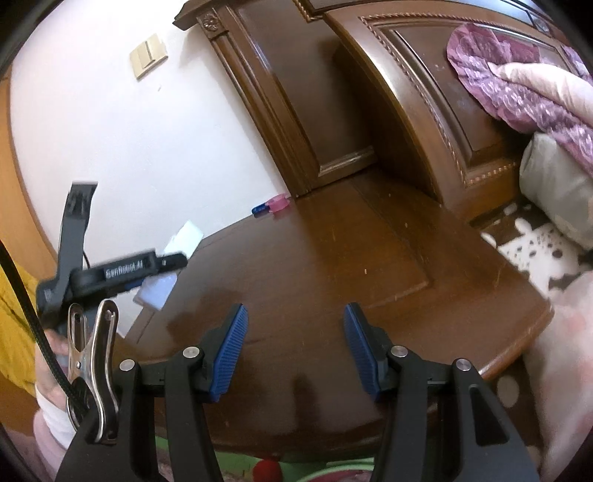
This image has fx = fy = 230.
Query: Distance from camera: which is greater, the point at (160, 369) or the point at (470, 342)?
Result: the point at (470, 342)
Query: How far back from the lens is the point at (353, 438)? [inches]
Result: 3.0 inches
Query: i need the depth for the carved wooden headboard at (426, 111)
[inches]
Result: 7.6 inches
